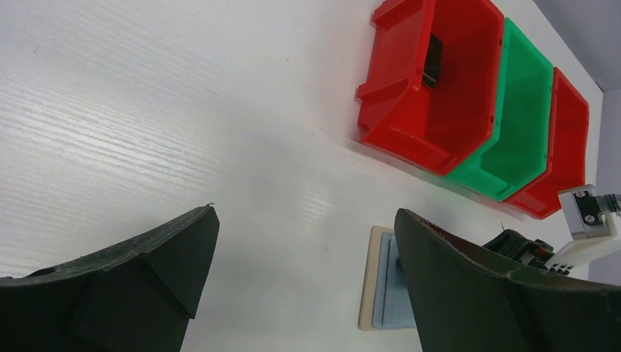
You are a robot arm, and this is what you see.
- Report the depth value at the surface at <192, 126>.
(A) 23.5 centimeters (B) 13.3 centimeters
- (A) 23.5 centimeters
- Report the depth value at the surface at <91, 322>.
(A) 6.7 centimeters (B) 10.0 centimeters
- (A) 6.7 centimeters
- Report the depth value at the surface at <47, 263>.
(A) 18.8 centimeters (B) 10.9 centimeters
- (A) 18.8 centimeters
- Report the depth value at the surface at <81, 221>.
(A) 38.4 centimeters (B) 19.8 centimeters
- (B) 19.8 centimeters
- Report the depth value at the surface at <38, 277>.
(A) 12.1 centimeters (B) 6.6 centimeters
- (B) 6.6 centimeters
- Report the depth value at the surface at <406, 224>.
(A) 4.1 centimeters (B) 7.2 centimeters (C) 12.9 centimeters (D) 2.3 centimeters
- (C) 12.9 centimeters
